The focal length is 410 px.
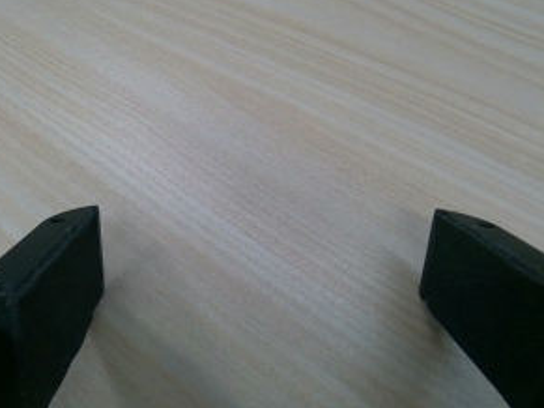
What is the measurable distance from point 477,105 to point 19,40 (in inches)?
6.35

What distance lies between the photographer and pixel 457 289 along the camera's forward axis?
8.3 centimetres

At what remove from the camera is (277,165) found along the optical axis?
4.84 inches

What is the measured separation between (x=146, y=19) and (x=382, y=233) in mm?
113

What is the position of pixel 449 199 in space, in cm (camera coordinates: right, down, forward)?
(5.1, -0.1, 12.4)

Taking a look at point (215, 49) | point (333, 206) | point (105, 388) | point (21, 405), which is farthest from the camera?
point (215, 49)

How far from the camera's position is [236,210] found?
0.115m

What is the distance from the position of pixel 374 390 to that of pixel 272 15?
0.129m

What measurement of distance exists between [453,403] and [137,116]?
11.5 centimetres

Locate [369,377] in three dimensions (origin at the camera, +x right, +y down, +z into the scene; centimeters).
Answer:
(2.2, 4.0, 9.9)

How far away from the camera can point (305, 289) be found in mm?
107

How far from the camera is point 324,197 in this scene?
0.120m

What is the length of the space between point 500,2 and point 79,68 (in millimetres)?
161

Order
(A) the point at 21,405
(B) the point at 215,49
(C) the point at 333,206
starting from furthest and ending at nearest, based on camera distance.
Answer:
(B) the point at 215,49, (C) the point at 333,206, (A) the point at 21,405

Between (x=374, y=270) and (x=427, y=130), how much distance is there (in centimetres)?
5.2

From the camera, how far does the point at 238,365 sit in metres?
0.097

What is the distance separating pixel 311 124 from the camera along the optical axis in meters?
0.131

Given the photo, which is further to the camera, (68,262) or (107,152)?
(107,152)

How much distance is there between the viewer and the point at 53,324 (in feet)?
0.209

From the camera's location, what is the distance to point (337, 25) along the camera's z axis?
0.154m

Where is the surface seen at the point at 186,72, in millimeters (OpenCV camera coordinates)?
(-30, -45, 137)

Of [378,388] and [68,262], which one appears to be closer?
[68,262]
